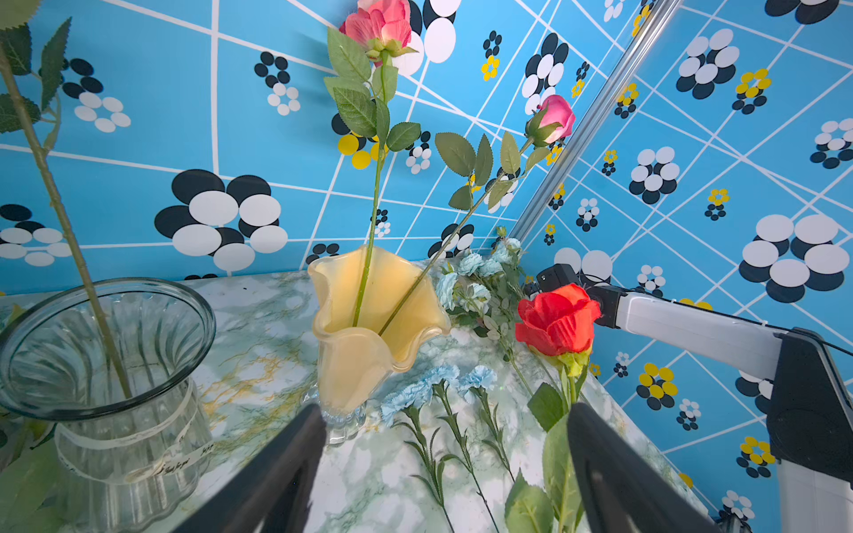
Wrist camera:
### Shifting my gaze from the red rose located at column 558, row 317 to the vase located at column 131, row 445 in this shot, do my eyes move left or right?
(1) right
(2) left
(2) left

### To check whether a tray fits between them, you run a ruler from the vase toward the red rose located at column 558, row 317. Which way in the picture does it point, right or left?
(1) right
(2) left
(1) right

